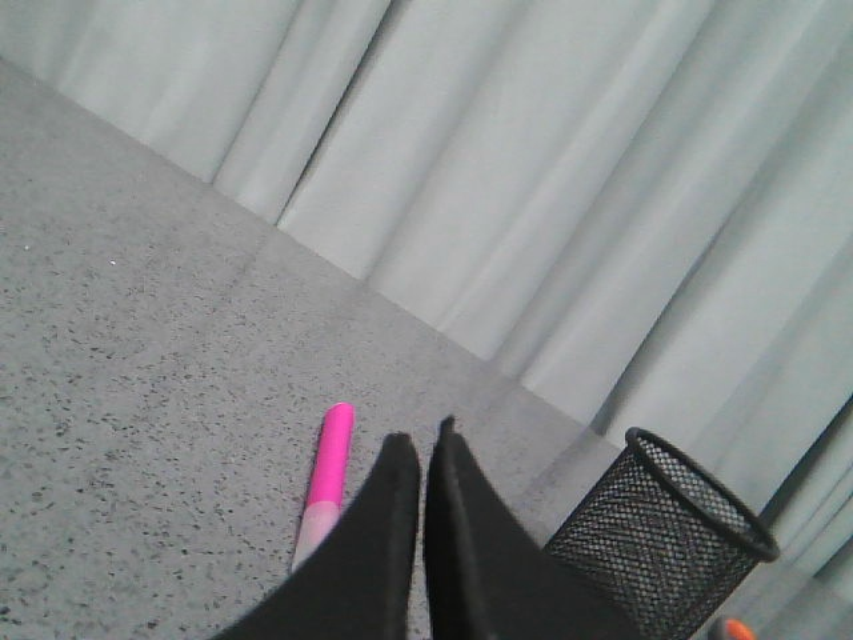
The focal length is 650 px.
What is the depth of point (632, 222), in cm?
66.8
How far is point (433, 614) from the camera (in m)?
0.10
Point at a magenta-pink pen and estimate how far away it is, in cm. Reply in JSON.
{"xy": [321, 514], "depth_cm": 27.4}
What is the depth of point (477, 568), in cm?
7.3
